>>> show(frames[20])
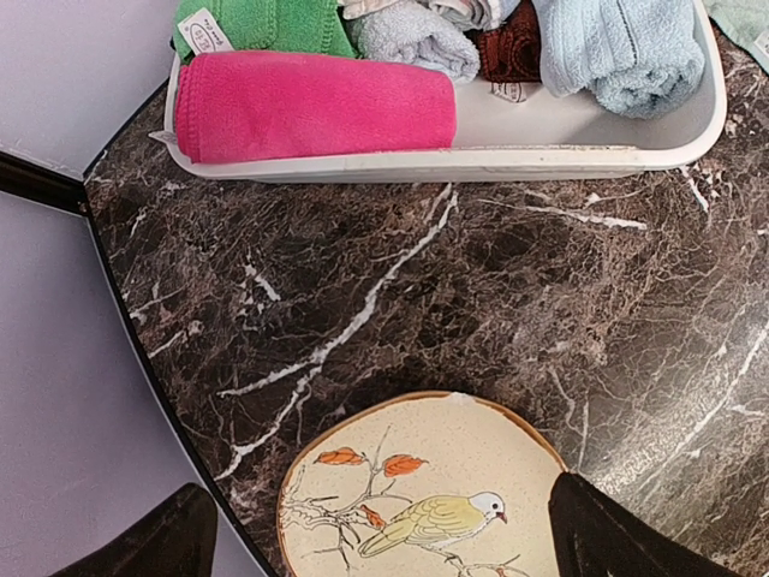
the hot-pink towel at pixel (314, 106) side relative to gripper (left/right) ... left
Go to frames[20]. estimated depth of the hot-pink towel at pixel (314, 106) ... 195 mm
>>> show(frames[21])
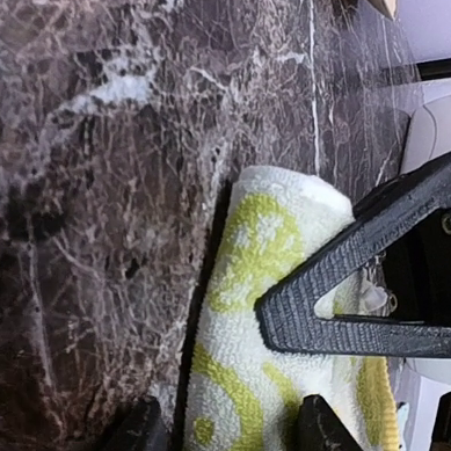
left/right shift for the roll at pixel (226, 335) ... left: 1 mm
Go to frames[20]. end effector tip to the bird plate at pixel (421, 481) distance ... 166 mm
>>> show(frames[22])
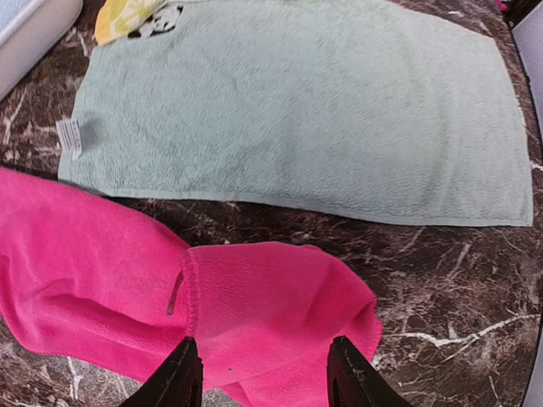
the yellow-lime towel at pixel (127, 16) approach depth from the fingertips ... 222 mm
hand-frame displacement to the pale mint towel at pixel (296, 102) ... right: 26 mm, up: 64 mm and forward: 183 mm
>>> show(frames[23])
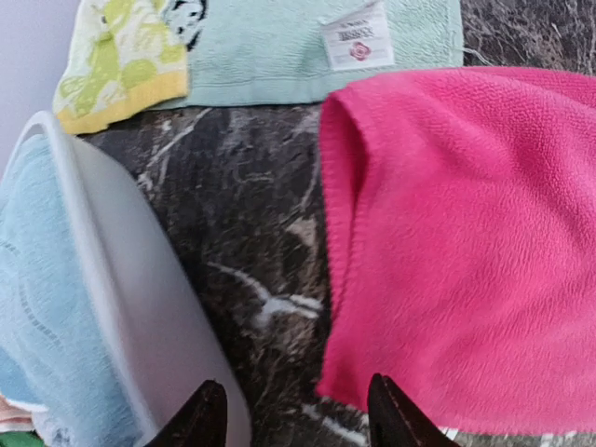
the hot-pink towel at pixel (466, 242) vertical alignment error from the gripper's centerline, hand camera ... up: 38 mm
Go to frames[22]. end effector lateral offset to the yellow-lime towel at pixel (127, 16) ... left: 137 mm
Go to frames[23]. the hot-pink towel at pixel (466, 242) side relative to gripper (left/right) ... right
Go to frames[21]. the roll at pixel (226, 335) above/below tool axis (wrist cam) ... up: 15 mm
